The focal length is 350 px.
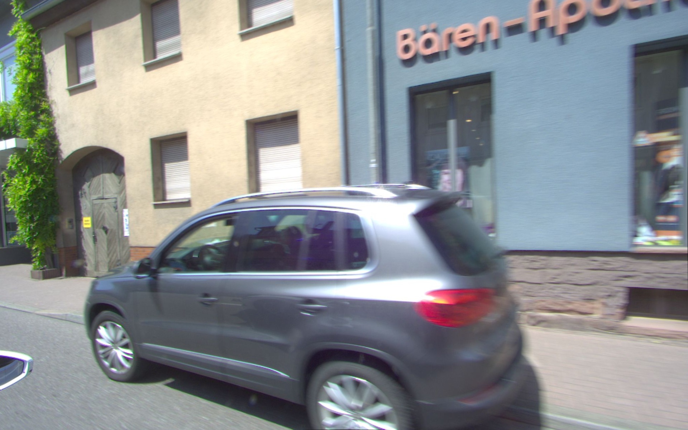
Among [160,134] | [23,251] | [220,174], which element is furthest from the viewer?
[23,251]

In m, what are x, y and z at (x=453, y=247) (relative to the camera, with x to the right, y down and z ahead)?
(0.62, 0.14, 2.00)

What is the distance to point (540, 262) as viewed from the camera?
4.21 m

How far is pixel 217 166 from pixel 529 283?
5.27m

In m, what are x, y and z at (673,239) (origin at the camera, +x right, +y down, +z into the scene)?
(3.78, 0.19, 4.05)

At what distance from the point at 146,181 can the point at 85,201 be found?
9.45ft

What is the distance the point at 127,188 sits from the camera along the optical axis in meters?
7.53

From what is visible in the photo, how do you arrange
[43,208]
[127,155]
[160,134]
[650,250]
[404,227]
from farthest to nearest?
[43,208] → [127,155] → [160,134] → [650,250] → [404,227]

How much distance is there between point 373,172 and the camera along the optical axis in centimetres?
478

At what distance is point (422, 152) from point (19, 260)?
12.9 meters

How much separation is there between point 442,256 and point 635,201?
3331 millimetres

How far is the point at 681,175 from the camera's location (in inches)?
156

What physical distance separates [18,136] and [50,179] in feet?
7.93

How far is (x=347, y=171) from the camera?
204 inches

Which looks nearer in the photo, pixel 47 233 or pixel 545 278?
pixel 545 278

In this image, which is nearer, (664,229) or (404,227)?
(404,227)

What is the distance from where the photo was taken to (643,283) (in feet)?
12.4

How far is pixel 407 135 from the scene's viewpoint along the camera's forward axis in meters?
4.81

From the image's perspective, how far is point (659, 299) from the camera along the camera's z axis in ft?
12.7

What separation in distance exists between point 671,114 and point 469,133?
2.19 m

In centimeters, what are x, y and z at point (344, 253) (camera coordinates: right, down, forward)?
(0, 19, 214)

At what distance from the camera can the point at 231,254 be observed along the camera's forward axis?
2598 mm

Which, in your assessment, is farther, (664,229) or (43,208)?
(43,208)
